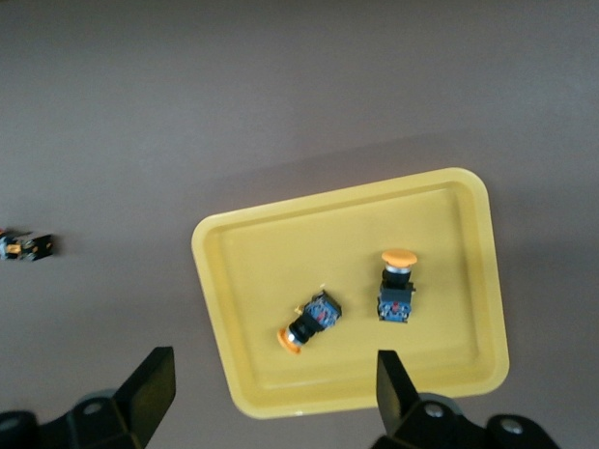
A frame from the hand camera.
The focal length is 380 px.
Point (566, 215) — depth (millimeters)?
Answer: 406 millimeters.
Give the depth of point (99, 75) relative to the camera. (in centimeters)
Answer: 45.2 centimeters.
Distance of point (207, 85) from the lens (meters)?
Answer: 0.436 meters.
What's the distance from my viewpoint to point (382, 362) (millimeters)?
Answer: 139 millimeters.
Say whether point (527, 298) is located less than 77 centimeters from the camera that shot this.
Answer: Yep.
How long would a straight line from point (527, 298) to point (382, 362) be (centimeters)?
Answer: 37.1 centimeters.
